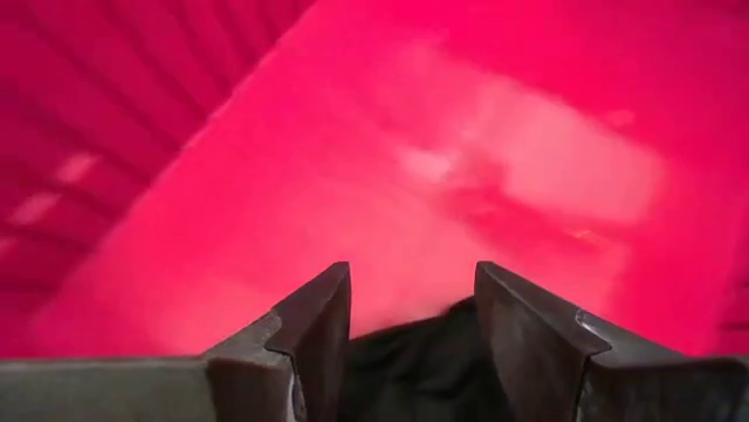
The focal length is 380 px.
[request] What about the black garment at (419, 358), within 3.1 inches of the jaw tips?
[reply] No.
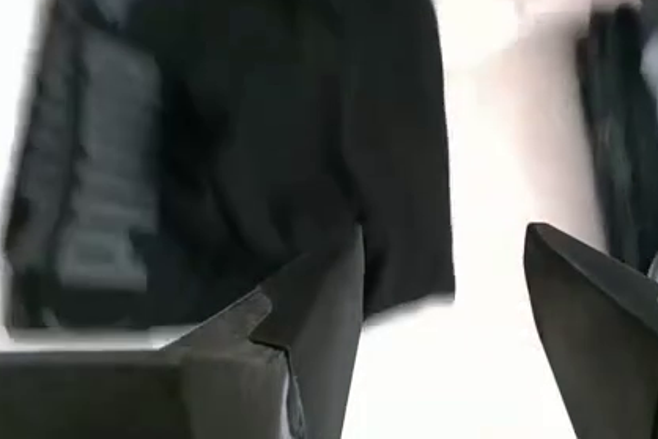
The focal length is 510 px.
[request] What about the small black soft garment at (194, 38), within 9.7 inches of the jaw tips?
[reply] Yes.
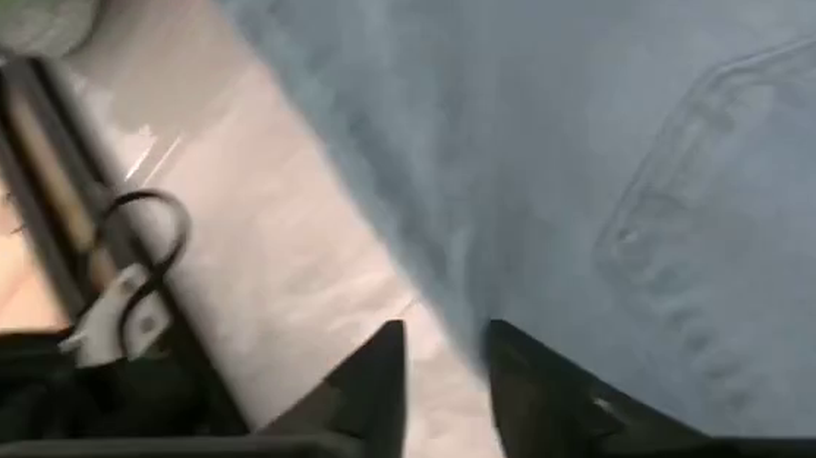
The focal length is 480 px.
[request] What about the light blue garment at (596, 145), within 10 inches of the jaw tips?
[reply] Yes.
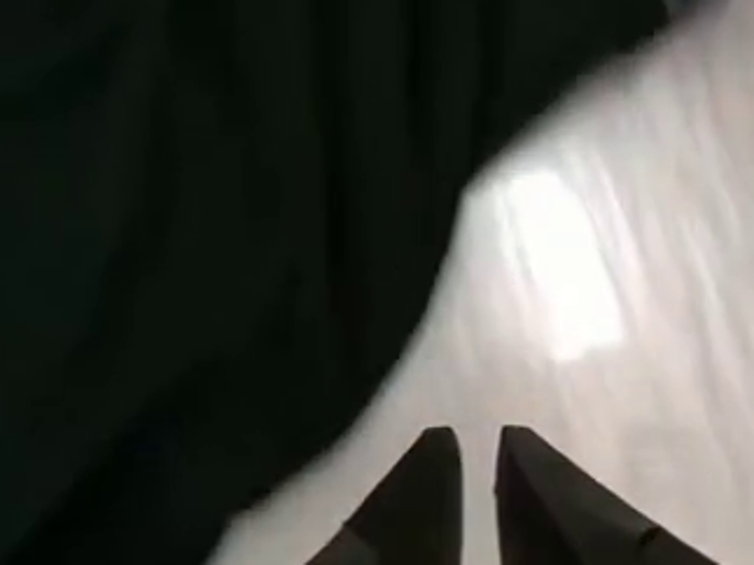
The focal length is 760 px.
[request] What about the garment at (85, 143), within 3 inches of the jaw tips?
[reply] No.
